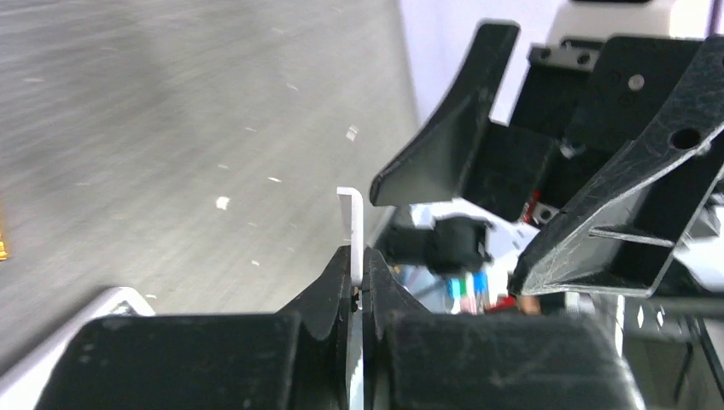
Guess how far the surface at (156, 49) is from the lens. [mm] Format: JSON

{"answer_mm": 231}

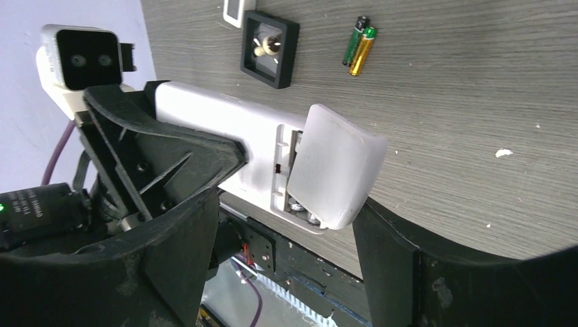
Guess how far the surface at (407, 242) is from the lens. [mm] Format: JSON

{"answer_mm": 83}

